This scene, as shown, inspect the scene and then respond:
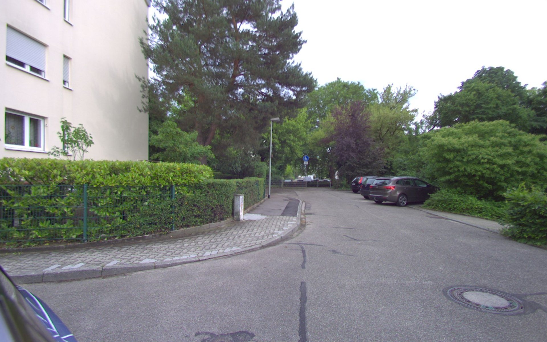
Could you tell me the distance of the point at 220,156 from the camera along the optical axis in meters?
20.0

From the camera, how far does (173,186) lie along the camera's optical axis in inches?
259

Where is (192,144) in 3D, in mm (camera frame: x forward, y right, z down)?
(11696, -3154, -1005)

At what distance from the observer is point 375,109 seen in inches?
1409

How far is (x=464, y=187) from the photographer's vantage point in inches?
525

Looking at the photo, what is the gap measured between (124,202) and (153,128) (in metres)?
29.1

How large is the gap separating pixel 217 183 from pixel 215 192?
241 mm

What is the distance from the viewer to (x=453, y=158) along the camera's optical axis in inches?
503

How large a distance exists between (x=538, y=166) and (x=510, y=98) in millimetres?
22074

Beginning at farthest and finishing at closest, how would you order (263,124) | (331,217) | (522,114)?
(522,114) > (263,124) > (331,217)

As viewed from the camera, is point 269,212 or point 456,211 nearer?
point 269,212

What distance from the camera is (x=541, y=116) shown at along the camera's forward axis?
33258 mm

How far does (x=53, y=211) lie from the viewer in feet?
17.8

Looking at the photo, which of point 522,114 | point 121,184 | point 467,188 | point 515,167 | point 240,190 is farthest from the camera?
point 522,114

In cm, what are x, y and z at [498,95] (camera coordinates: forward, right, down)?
(2854, 2300, -726)

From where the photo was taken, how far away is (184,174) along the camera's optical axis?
6.84 meters

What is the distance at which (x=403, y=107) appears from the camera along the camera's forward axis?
37.1m

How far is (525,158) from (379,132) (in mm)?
19107

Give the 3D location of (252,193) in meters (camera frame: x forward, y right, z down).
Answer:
(11.44, -0.68, 0.91)

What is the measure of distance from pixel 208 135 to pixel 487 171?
14.7m

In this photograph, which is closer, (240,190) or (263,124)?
(240,190)

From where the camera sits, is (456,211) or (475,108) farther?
(475,108)

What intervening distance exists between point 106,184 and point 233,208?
3.82 m
